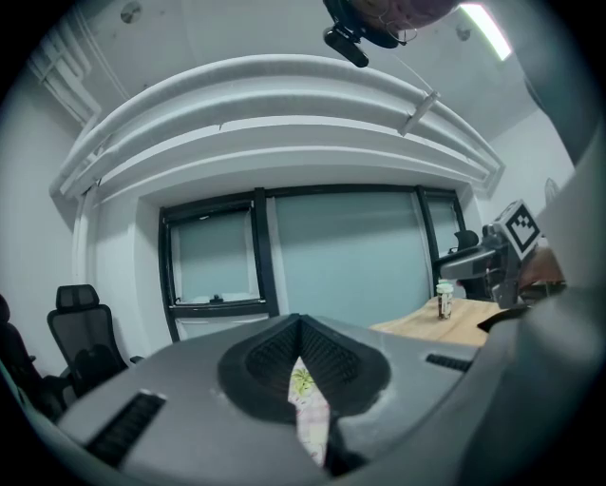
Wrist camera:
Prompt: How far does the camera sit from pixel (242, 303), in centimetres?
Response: 96.1 centimetres

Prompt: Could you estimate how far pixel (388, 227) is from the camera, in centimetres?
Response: 123.1 centimetres

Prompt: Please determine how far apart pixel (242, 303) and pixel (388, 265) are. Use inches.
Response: 50.0 inches

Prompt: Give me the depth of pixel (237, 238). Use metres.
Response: 1.060 metres

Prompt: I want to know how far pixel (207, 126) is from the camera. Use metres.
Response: 0.569 metres

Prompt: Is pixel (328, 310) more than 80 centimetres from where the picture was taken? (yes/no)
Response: yes

